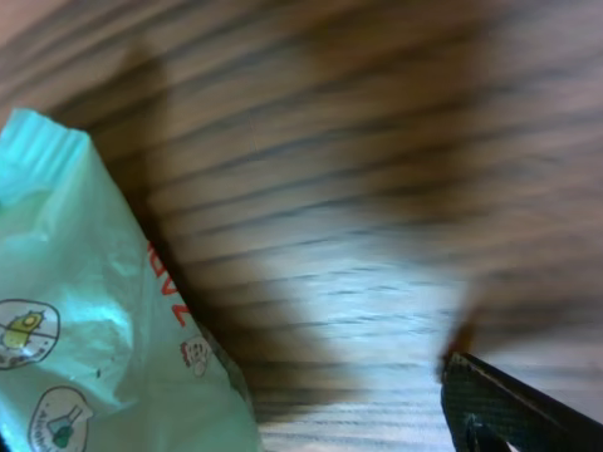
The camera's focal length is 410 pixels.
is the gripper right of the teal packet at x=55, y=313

yes

